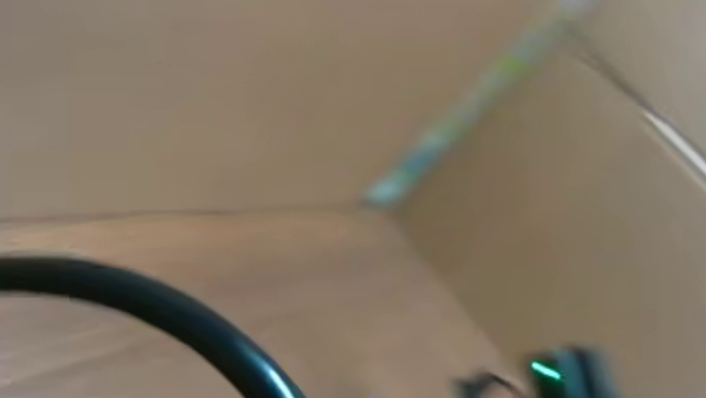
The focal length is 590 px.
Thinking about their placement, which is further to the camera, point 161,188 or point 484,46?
point 484,46

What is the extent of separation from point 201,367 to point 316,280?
26.6 cm

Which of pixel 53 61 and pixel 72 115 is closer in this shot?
pixel 53 61

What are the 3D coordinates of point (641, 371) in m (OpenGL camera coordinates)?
(0.452, -0.270, -0.898)

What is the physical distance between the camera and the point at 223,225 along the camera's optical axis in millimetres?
769

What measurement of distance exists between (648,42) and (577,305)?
1.365 ft

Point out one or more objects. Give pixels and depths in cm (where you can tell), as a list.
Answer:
- black cable (188,324)
- cardboard wall (694,130): 85.8 cm

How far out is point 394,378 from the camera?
0.767 m

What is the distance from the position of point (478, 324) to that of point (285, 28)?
2.176ft

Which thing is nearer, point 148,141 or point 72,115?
point 72,115

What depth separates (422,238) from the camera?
1.106 meters

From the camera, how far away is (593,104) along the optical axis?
934 millimetres

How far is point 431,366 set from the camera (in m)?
0.850

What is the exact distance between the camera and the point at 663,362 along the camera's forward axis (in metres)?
0.881

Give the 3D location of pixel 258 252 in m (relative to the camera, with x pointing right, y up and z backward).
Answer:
(-0.123, -0.071, -0.773)

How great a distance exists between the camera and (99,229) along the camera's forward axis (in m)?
0.622

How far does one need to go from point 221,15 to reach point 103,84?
4.60 inches

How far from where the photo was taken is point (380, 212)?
1.115 metres
